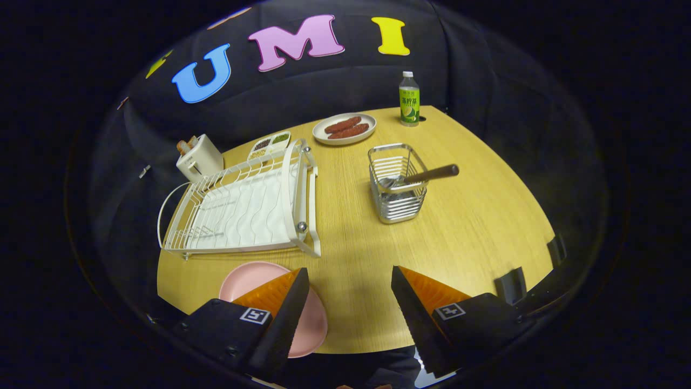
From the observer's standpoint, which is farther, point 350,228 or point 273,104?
point 273,104

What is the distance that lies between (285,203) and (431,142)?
16.12 inches

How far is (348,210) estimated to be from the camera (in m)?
0.31

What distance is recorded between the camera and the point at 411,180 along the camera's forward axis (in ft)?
0.65

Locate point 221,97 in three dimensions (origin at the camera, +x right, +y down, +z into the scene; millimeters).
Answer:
(-516, -477, 434)

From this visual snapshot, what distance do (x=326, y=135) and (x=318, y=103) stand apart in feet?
0.81

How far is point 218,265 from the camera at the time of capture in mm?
269

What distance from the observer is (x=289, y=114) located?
0.61m

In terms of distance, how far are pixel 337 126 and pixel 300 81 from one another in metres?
0.29

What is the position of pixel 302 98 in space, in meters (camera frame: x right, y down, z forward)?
(-0.187, -0.460, 0.562)

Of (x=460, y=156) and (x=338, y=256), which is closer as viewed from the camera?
(x=338, y=256)

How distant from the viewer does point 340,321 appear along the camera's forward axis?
0.19 meters

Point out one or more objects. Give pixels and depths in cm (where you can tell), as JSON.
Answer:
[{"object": "wire basket", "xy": [397, 183]}, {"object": "small divided dish", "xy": [270, 145], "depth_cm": 51.6}, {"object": "green-labelled bottle", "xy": [409, 100], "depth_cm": 40.0}, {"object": "dish rack", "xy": [243, 208], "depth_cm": 35.1}, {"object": "wooden table", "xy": [475, 227], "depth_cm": 24.4}]

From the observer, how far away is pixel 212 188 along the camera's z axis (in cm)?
44.6

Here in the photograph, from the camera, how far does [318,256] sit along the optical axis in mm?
254

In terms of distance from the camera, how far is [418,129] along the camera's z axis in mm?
464

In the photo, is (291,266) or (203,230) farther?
(203,230)

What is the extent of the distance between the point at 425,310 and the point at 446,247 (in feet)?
0.63
